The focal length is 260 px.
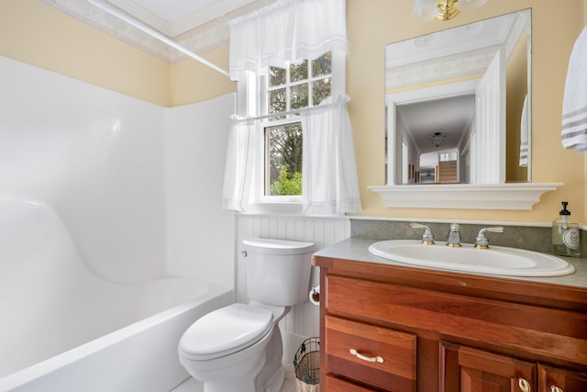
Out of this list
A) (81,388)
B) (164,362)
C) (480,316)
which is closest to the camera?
(480,316)

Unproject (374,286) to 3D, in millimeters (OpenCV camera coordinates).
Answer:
(293, 328, 943)

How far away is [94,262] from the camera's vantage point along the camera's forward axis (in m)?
1.89

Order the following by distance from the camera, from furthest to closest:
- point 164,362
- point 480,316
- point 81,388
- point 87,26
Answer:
1. point 87,26
2. point 164,362
3. point 81,388
4. point 480,316

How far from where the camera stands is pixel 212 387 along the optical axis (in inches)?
49.2

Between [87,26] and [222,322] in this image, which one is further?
[87,26]

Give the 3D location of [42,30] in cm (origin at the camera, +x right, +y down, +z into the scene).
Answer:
(-159, -105, 166)

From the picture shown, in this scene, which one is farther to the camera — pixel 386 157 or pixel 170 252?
pixel 170 252

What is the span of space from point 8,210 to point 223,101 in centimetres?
146

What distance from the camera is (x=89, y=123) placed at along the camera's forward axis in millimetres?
1849

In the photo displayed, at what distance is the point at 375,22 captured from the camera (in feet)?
4.89

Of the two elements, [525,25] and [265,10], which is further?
[265,10]

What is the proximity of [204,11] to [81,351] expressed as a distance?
237 centimetres

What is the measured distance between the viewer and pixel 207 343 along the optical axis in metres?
1.17

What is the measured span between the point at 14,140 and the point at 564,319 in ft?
8.52

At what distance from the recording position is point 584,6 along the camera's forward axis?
3.52 ft

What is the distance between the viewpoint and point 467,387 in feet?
2.61

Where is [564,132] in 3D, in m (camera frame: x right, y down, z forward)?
(0.82, -0.19, 0.79)

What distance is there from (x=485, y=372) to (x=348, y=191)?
92 cm

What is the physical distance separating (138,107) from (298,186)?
4.83 feet

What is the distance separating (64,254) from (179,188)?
87cm

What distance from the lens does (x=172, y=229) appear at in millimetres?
2309

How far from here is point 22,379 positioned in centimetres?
98
